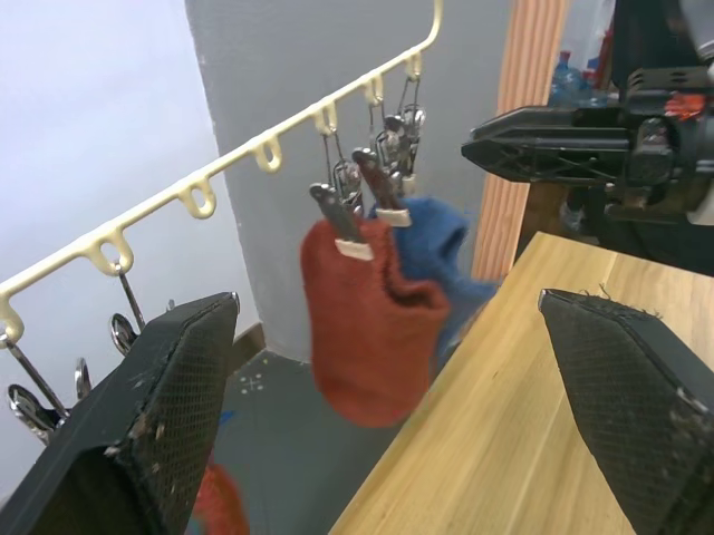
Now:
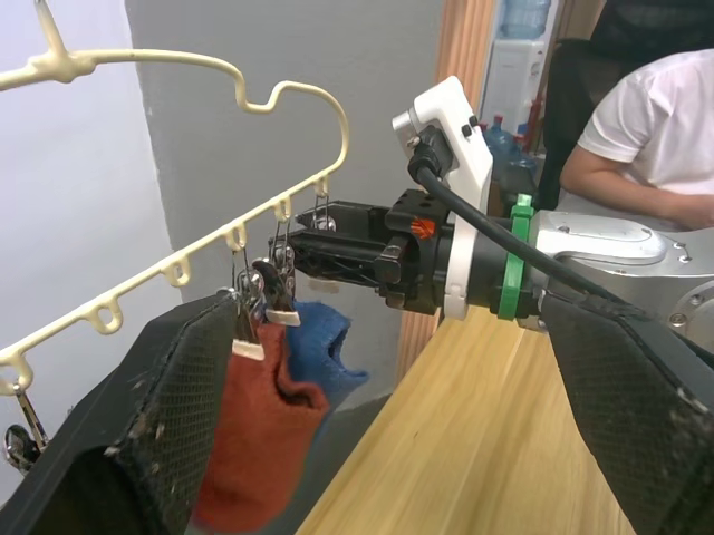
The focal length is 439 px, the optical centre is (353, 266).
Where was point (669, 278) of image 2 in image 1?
out of view
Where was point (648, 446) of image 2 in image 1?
on the gripper
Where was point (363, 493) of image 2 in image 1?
[443, 429]
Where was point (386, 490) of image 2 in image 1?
[468, 428]
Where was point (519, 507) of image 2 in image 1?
hidden
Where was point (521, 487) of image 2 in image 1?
hidden
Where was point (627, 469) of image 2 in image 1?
on the gripper
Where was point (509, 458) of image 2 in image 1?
hidden
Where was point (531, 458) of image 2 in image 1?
hidden
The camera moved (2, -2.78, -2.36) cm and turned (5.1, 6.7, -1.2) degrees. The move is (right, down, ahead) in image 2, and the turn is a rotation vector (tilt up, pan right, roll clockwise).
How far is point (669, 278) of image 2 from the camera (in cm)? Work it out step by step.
Same point in image 1: out of view, so can't triangulate
Depth by eye ≈ 19.0 cm
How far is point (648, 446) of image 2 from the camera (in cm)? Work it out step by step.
Same point in image 1: it moves with the camera, so can't triangulate
Depth by eye ≈ 6.7 cm
